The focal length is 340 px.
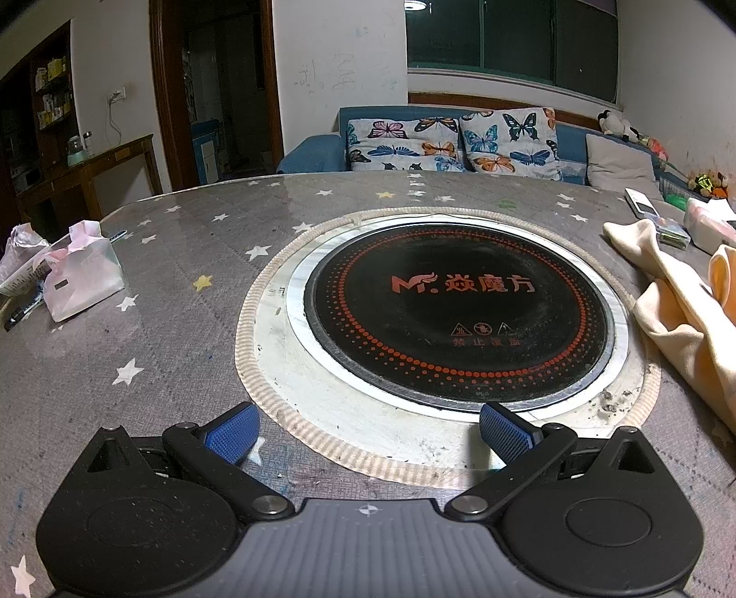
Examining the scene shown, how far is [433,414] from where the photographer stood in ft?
0.527

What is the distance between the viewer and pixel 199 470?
0.226 ft

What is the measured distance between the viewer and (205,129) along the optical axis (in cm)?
266.2

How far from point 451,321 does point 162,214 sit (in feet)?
1.485

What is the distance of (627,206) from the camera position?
1.411 ft

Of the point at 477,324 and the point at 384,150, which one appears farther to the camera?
the point at 384,150

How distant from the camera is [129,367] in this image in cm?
18.3

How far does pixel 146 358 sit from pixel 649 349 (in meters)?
0.341

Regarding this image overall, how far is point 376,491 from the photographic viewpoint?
0.127 m

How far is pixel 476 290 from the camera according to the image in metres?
0.245

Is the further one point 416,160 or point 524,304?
point 416,160

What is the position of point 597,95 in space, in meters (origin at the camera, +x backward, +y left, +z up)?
(-2.052, -2.067, 2.063)

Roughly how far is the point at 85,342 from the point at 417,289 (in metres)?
0.270

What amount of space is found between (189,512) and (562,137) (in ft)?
7.744

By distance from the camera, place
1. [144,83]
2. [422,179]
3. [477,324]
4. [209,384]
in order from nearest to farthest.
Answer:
[209,384] < [477,324] < [422,179] < [144,83]

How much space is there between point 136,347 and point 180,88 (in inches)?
101.04

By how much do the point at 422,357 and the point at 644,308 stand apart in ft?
0.592

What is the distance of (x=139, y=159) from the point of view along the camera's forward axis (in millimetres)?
1780

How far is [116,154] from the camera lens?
1434 mm

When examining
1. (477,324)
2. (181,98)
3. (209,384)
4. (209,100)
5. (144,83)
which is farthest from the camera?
(209,100)

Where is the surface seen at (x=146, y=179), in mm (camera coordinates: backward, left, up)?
(-1905, 1599, 1029)

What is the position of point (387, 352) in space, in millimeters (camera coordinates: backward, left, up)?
(-198, -10, -17)

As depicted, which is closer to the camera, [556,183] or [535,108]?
[556,183]
